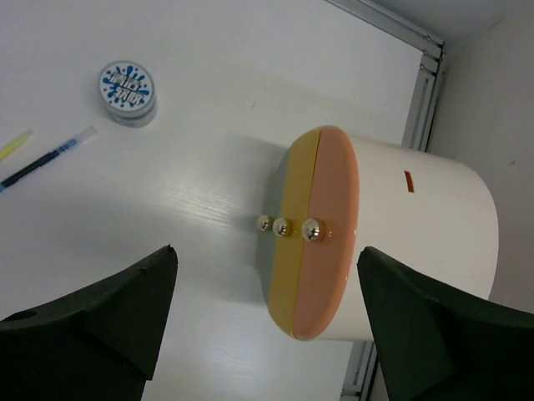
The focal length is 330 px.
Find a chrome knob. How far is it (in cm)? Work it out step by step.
Pixel: (312, 227)
Edges: (301, 230), (324, 230)
Size in pixels = 324 - 301 = 23 px
Actual size: about 2.0 cm
Depth = focal length * actual size / size in pixels = 330 * 2.0 / 23 = 28.7 cm
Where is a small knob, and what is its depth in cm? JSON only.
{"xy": [282, 225], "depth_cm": 36.4}
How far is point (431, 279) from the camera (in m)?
0.103
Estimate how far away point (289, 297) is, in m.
0.343
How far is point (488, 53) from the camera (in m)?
0.555
